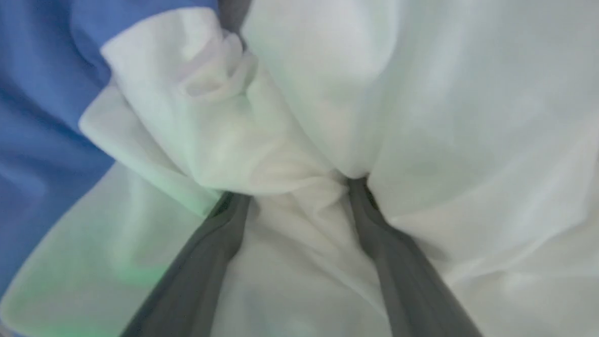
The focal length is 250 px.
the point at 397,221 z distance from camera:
78 millimeters
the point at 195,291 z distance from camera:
62 millimeters
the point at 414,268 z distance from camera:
66 millimeters
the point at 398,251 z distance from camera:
71 millimeters
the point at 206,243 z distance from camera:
72 millimeters
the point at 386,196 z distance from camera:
85 millimeters
